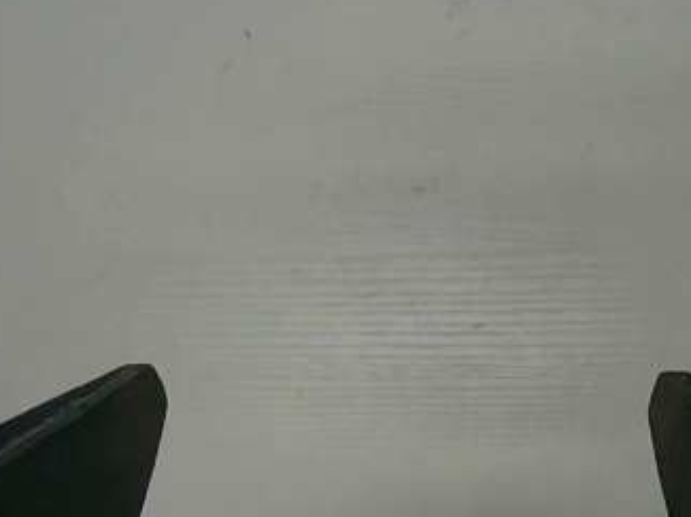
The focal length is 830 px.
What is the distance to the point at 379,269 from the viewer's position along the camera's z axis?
332mm

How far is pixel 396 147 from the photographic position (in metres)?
0.34

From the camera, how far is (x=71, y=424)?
11.9 centimetres

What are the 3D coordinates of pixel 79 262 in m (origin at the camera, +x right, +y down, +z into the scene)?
(-0.108, 0.002, 0.353)

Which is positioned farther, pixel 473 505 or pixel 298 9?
pixel 298 9

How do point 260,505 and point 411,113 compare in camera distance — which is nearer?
point 260,505

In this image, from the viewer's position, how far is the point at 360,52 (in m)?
0.35

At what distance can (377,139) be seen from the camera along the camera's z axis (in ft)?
1.13

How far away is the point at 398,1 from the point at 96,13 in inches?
5.18

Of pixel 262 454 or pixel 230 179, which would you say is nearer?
pixel 262 454

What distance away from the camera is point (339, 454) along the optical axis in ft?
1.05

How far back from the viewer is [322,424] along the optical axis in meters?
0.32

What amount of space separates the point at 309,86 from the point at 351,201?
0.05 meters

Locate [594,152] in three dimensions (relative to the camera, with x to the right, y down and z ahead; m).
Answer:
(0.100, -0.043, 0.329)

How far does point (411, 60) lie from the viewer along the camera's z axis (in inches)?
13.74

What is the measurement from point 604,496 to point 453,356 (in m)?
0.08

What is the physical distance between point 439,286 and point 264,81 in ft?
0.38

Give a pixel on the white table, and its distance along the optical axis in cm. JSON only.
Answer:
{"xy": [445, 88], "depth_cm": 34.4}
